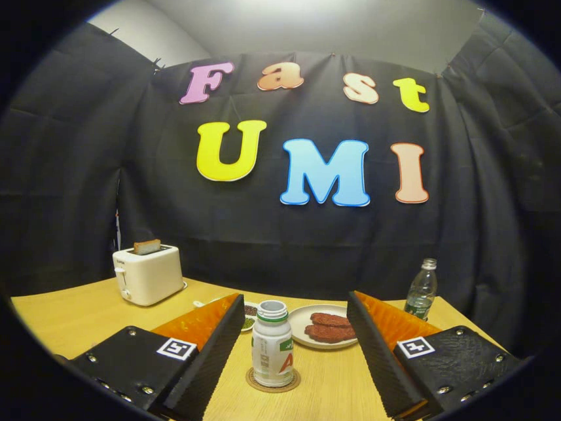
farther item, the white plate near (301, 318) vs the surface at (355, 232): surface at (355, 232)
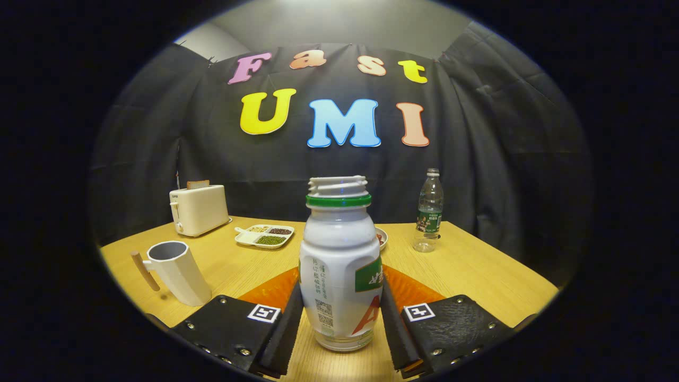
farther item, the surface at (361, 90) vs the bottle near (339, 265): surface at (361, 90)
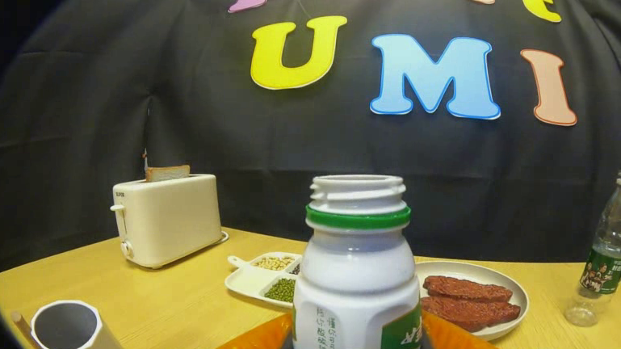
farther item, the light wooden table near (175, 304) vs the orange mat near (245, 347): light wooden table
